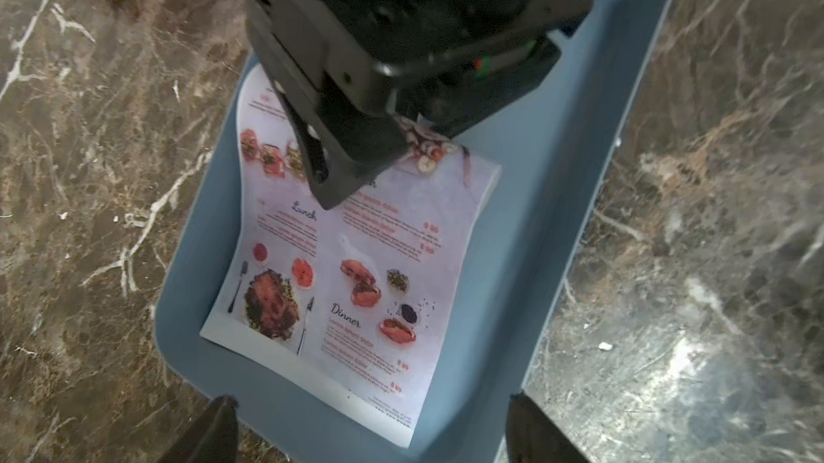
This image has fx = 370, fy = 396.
Q: How far off are the gripper fingertips from the grey-blue tray @ <561, 231>?
A: 119 mm
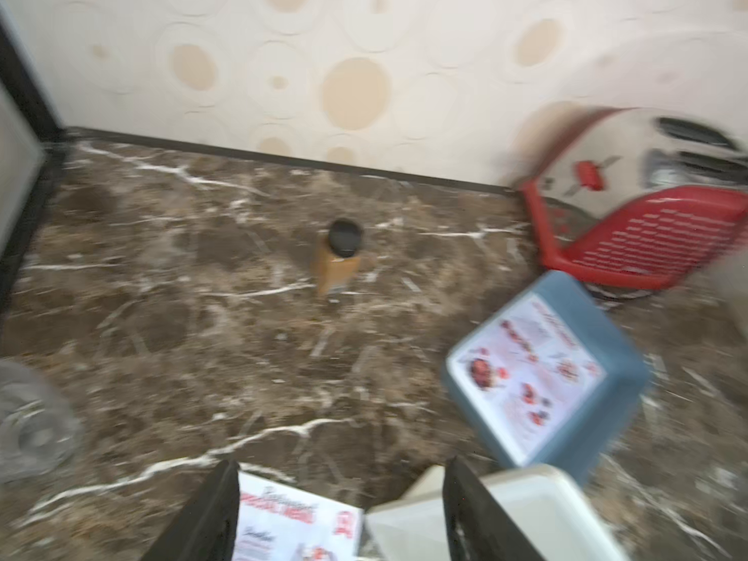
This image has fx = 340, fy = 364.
Q: How far off are the gripper fingertips from the loose menu @ <294, 533>?
A: 297 mm
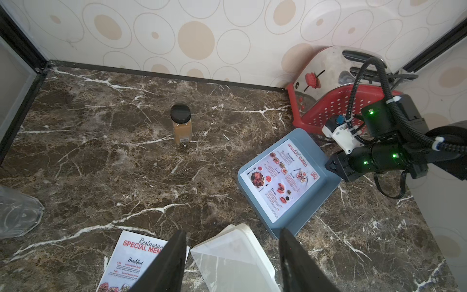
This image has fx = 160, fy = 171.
Q: How far off are the gripper fingertips from the holder @ <235, 258>?
A: 144 mm
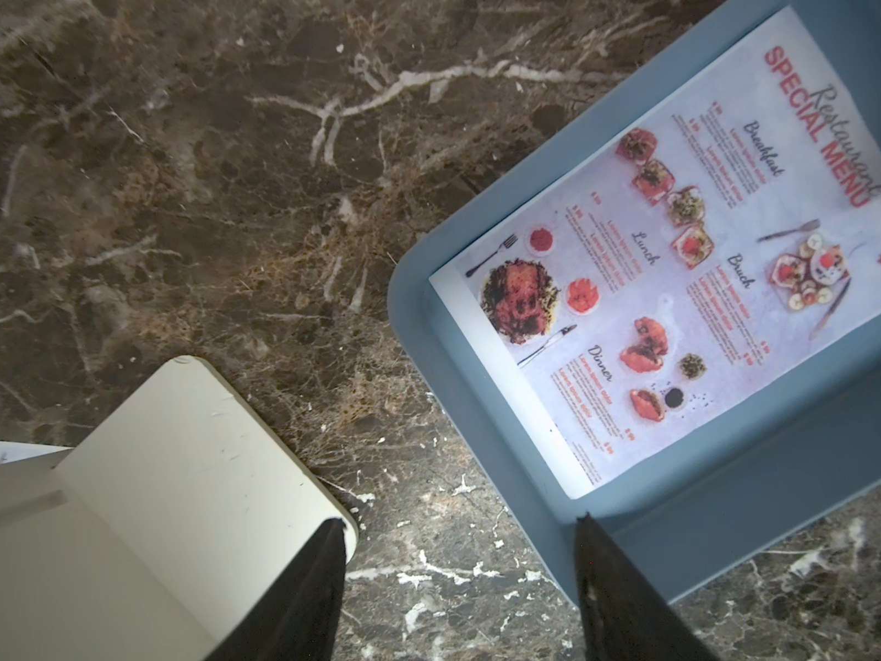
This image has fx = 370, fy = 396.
Q: How far off are the gripper fingertips from the whitish menu holder @ <161, 458>?
A: 196 mm
